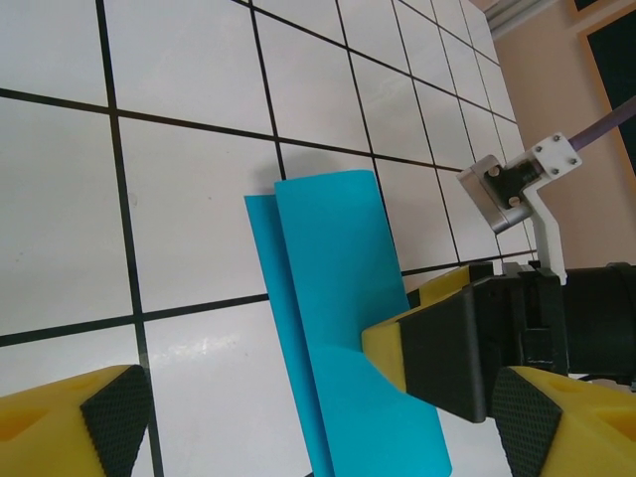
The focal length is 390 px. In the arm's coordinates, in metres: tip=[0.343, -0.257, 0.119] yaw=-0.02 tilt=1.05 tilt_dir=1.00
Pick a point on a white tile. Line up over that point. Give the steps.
White tile: at (226, 407)
Going straight down, the gripper lands at: (148, 387)
Error right in the picture ≈ 0.039 m
Error up in the picture ≈ -0.008 m
Picture right, in the arm's axes = (cos(yaw), sin(yaw)) = (cos(-0.02), sin(-0.02)) = (1.000, -0.020)
Picture up, in the arm's axes = (-sin(yaw), cos(yaw)) = (0.020, 1.000)
Move = error right × picture right + error up × picture up = 0.039 × (1.000, -0.020) + (-0.008) × (0.020, 1.000) = (0.039, -0.009) m
Target = tip + move = (0.343, -0.257) + (0.039, -0.009) = (0.382, -0.266) m
Distance to move = √(0.039² + (-0.009)²) = 0.040 m
Already lined up (within 0.02 m)? 0.040 ≥ 0.02, so no
